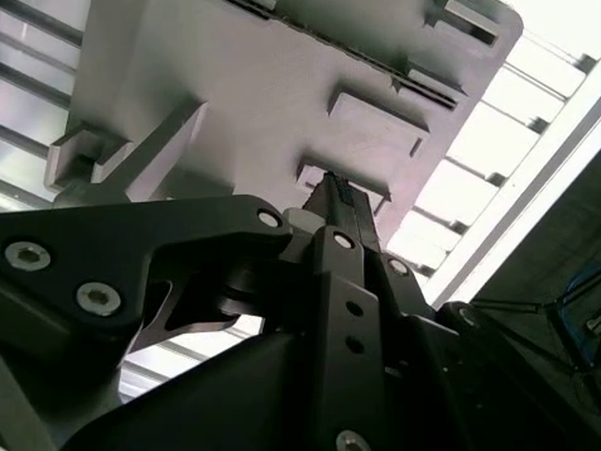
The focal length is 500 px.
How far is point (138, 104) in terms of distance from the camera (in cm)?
29.7

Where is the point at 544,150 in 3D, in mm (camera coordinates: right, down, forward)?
(148, -45, 301)

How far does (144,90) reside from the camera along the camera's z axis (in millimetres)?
292

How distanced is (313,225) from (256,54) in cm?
17.3

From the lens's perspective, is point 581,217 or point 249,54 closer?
point 249,54

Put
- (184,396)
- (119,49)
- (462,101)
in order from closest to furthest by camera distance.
(184,396) < (462,101) < (119,49)

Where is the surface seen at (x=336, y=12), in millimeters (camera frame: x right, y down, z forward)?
(19, -112, 266)

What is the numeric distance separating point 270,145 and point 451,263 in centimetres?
14.9

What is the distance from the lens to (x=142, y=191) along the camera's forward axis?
0.213 meters

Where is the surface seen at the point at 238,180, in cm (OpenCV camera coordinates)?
(-3.9, -2.8, 31.6)

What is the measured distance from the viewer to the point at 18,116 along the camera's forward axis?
313 mm

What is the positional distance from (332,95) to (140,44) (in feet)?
0.363

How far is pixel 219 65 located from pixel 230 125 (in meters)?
0.035

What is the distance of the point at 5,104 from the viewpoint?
12.18 inches

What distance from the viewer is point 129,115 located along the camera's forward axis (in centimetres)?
30.1

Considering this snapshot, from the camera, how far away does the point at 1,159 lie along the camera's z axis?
328 mm

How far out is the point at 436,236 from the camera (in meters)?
0.335

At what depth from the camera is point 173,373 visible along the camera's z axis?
412 mm

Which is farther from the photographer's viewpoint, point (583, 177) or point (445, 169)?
point (583, 177)

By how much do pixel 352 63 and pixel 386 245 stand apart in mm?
124

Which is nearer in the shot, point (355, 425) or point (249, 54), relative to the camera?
point (355, 425)

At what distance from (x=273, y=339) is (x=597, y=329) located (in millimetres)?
1455

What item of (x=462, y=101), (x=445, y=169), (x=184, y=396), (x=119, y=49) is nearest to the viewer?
(x=184, y=396)
